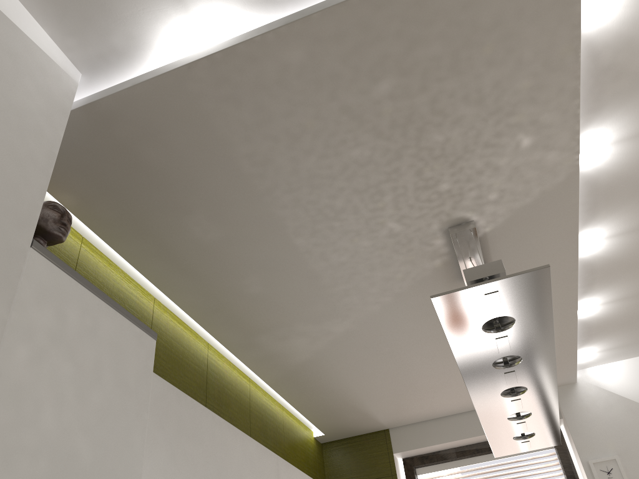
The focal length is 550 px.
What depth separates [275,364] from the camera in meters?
3.26

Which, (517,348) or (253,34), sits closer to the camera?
(253,34)

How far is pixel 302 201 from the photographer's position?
2187mm

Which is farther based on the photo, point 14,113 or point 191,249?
point 191,249

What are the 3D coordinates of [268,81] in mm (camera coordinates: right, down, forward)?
(-160, -497, 1738)

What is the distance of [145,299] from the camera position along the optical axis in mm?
2599

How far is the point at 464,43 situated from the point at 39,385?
1.49 metres

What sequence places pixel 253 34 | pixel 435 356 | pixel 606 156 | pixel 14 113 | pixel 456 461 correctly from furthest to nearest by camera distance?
1. pixel 456 461
2. pixel 435 356
3. pixel 606 156
4. pixel 253 34
5. pixel 14 113

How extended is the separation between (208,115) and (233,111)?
8 centimetres

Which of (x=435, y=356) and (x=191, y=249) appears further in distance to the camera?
(x=435, y=356)

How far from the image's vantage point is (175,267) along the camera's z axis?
2.44 m

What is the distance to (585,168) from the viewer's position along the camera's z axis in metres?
2.32

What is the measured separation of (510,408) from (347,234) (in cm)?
98

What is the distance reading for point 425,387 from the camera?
3727mm

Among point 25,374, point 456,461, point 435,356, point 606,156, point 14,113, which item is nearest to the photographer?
point 25,374

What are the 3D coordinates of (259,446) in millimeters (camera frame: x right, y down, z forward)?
(-272, 948, 2527)

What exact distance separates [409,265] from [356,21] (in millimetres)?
1283

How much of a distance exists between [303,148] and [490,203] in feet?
2.81

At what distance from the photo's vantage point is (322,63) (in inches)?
67.2

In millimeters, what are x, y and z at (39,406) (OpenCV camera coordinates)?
(-613, 365, 1210)

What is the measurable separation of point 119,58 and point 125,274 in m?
1.09

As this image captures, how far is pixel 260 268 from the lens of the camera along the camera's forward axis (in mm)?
2505

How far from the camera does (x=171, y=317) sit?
9.11 feet
